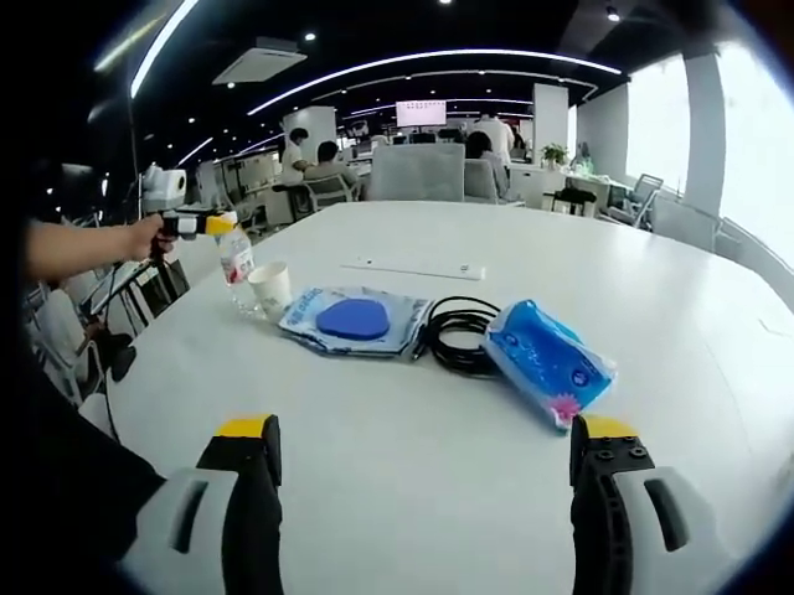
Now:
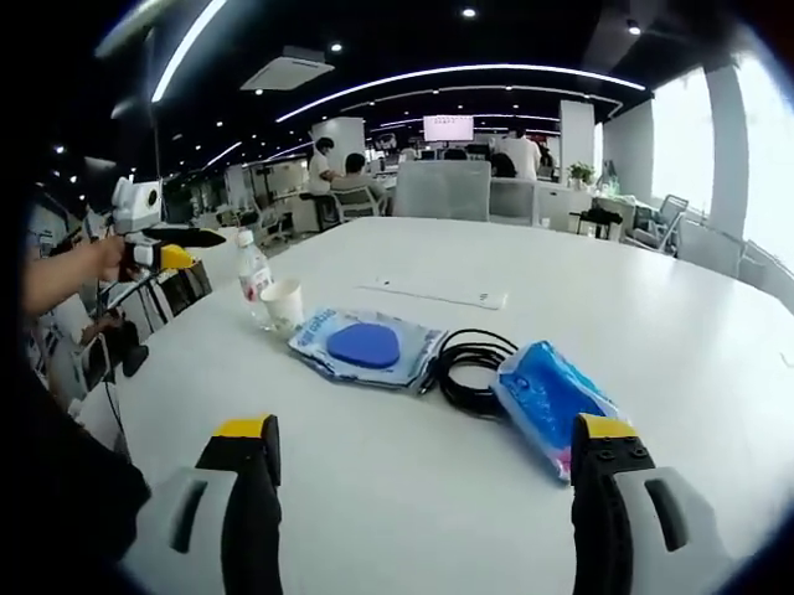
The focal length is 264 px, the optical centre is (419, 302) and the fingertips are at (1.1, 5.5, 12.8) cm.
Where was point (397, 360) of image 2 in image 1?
[387, 330]
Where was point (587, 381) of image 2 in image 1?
[571, 333]
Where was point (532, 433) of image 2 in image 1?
[526, 385]
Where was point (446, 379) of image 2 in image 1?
[437, 344]
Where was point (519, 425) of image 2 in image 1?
[512, 379]
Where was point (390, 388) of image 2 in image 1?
[383, 357]
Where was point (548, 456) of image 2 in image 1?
[543, 406]
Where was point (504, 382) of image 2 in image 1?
[494, 339]
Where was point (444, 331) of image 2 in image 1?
[431, 300]
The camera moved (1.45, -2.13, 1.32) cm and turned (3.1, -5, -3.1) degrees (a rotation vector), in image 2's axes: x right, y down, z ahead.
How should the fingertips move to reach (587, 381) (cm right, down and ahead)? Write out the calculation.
Match in image 1: (571, 333)
Lens distortion: too large to triangulate
Depth ≈ 21.7 cm
Right of the camera ≈ 16.8 cm
Down from the camera ≈ 7.9 cm
From the fingertips = (right, down, depth) - fingertips = (16.8, 7.9, 21.7) - (1.1, 5.5, 12.8) = (15.7, 2.4, 8.9) cm
Between the fingers? no
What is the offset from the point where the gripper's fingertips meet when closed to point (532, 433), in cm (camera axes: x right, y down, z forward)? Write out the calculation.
Match in image 1: (526, 385)
Lens distortion: too large to triangulate
Depth ≈ 21.3 cm
Right of the camera ≈ 10.8 cm
Down from the camera ≈ 12.5 cm
From the fingertips = (right, down, depth) - fingertips = (10.8, 12.5, 21.3) - (1.1, 5.5, 12.8) = (9.7, 7.0, 8.5) cm
Between the fingers? no
